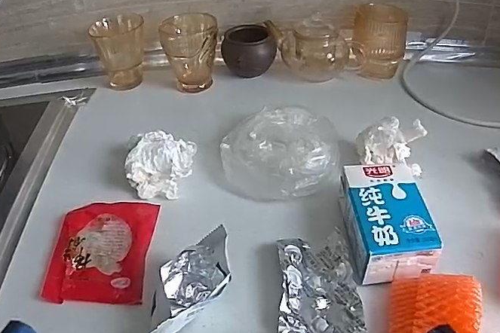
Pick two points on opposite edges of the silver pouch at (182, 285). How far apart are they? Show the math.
Real size: about 4.6 cm
Edges: (163, 264), (203, 308)
Apparent size = sqrt((203 - 163)^2 + (308 - 264)^2) = 59 px
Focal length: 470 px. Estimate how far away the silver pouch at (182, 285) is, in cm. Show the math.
Depth = focal length * real size / apparent size = 470 * 4.6 / 59 = 36.6 cm
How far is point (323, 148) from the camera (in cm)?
44.1
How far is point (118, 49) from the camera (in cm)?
58.1
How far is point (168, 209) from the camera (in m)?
0.448
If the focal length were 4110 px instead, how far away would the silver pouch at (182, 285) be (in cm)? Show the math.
Depth = focal length * real size / apparent size = 4110 * 4.6 / 59 = 320.4 cm
